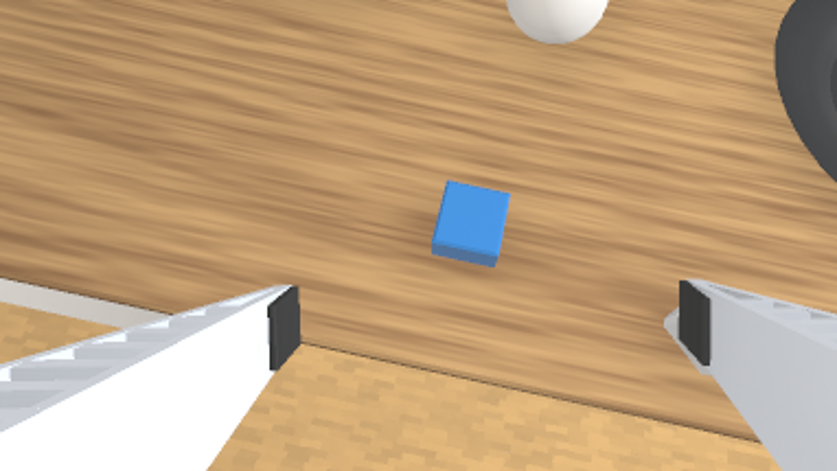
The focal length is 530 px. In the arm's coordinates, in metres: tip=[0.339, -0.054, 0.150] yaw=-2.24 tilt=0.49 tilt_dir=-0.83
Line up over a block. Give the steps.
Block: at (469, 224)
Going straight down, the gripper lands at: (469, 349)
Error right in the picture ≈ -0.001 m
Error up in the picture ≈ 0.051 m
Picture right, in the arm's axes = (cos(yaw), sin(yaw)) = (cos(-2.24), sin(-2.24)) = (-0.620, -0.784)
Picture up, in the arm's axes = (-sin(yaw), cos(yaw)) = (0.784, -0.620)
Move = error right * picture right + error up * picture up = -0.001 * (-0.620, -0.784) + 0.051 * (0.784, -0.620) = (0.041, -0.031) m
Goal = tip + move = (0.339, -0.054) + (0.041, -0.031) = (0.380, -0.085) m
Length of the move = sqrt(0.041^2 + (-0.031)^2) = 0.051 m
Lined up before moving (within 0.02 m)? 0.051 >= 0.02, so no
